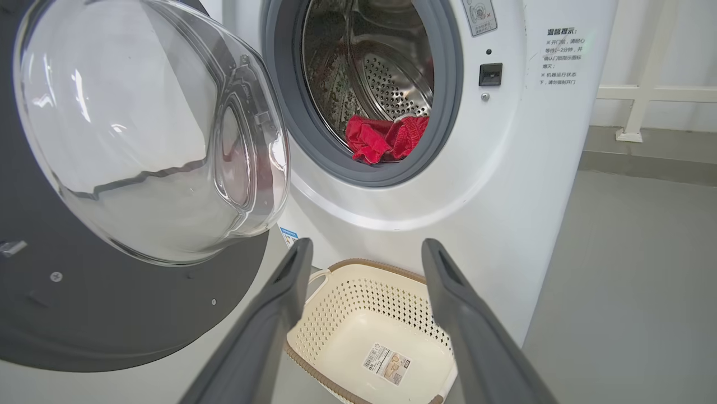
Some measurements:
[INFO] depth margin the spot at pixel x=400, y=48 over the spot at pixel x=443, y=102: 13 inches
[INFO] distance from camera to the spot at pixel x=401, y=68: 27 inches
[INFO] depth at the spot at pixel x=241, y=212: 12 inches
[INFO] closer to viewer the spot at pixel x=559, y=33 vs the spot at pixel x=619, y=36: the spot at pixel x=559, y=33
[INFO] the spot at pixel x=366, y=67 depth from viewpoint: 30 inches
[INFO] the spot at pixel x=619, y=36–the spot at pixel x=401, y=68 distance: 30 inches
